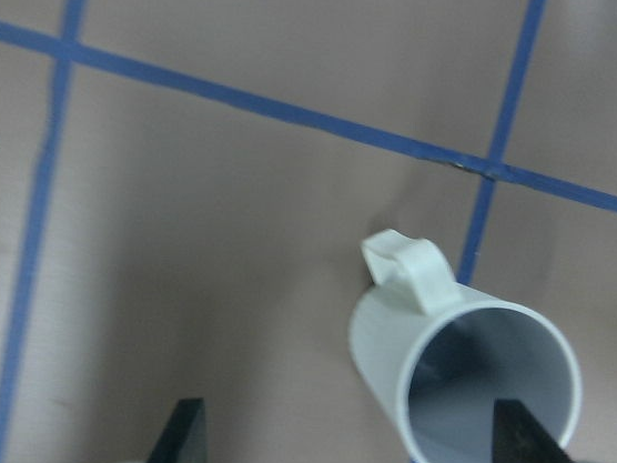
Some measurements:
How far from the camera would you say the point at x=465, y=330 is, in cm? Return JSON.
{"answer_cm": 30.7}
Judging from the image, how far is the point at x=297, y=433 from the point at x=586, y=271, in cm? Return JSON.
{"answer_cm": 20.6}
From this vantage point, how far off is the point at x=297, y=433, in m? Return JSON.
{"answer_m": 0.306}
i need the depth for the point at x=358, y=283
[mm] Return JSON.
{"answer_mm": 303}
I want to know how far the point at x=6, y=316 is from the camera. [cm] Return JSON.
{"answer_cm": 27.3}
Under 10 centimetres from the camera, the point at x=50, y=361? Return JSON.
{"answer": false}
